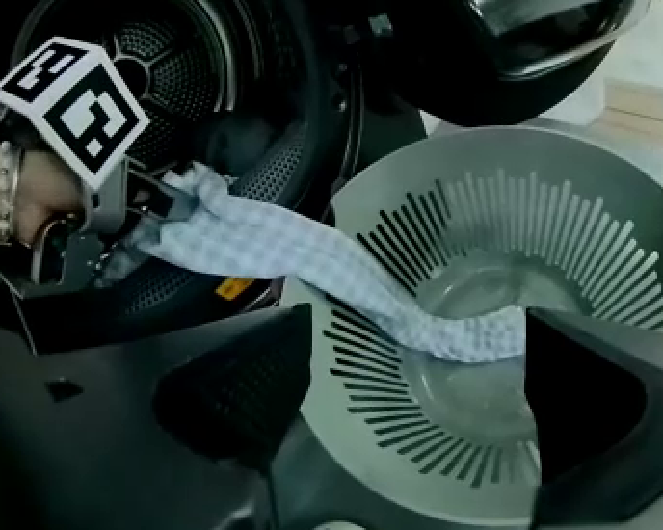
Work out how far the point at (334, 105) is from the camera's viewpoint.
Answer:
Roughly 11.4in from the viewpoint.
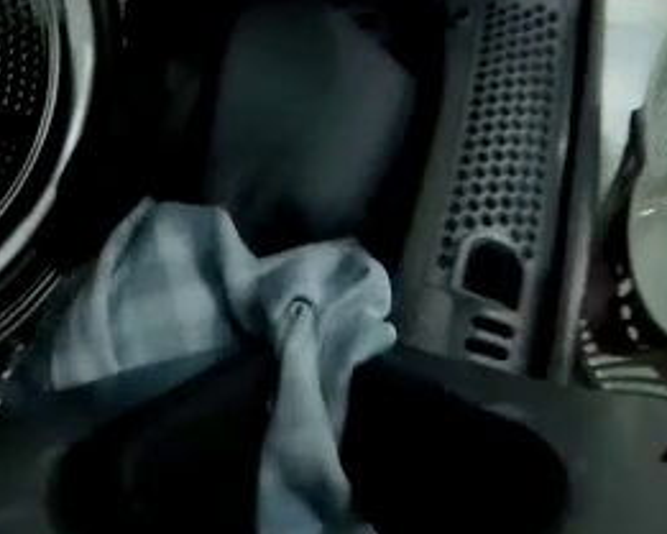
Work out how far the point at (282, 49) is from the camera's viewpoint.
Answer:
Roughly 5.5in from the viewpoint.
